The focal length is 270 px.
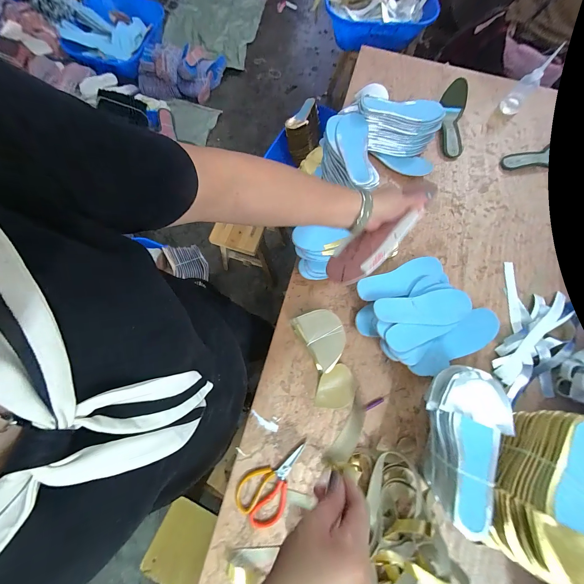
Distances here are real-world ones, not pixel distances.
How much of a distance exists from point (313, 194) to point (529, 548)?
2.225ft

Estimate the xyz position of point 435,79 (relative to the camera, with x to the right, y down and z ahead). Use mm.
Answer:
(519, -772, 965)

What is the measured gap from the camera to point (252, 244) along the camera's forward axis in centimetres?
102.5

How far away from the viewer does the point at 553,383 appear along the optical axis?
657mm

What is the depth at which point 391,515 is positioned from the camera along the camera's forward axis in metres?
0.572

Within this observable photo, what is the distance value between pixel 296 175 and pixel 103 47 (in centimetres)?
247.6

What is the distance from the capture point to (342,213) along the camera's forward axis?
1.347ft

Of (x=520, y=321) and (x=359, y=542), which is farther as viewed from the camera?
(x=520, y=321)

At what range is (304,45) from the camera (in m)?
2.067

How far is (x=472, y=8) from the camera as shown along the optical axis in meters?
1.366

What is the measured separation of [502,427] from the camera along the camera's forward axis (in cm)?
48.8

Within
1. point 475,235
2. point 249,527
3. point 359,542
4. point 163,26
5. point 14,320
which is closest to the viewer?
point 14,320

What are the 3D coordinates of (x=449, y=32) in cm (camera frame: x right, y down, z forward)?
(86.5, -142.5, 146.2)

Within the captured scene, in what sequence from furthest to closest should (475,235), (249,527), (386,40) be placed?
(386,40), (475,235), (249,527)

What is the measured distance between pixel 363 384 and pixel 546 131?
106.9 centimetres

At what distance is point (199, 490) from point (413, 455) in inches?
32.58

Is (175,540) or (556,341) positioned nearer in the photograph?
(556,341)

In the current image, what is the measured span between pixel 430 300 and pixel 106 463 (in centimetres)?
66.6

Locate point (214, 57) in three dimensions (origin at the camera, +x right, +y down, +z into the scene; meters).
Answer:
(-0.527, -1.591, 1.804)

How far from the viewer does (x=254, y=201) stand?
358 millimetres

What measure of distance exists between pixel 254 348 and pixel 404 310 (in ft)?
1.208

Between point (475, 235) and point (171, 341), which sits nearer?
point (171, 341)

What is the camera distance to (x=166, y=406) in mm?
206
